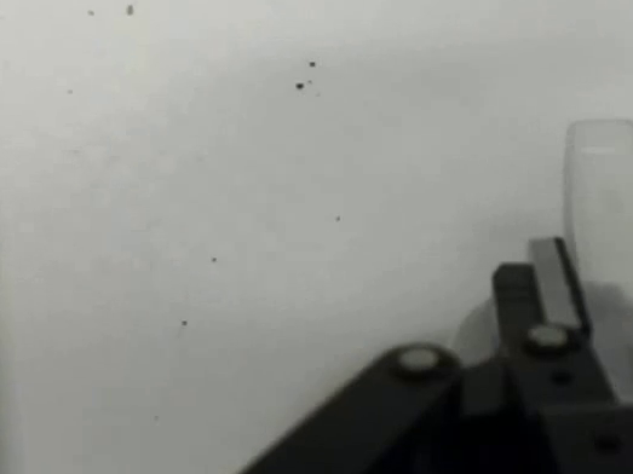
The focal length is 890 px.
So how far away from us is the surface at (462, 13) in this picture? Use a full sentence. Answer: From the lens, the surface at (462, 13) is about 14.0 in away.
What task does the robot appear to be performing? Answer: Possibly reaching for or handling a translucent object
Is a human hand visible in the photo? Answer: No, there is no human hand visible in the photo.
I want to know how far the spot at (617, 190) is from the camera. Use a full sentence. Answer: The image puts the spot at (617, 190) at a depth of 7.4 in.
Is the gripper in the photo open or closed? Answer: The gripper appears to be closed or nearly closed, as its jaws are close together.
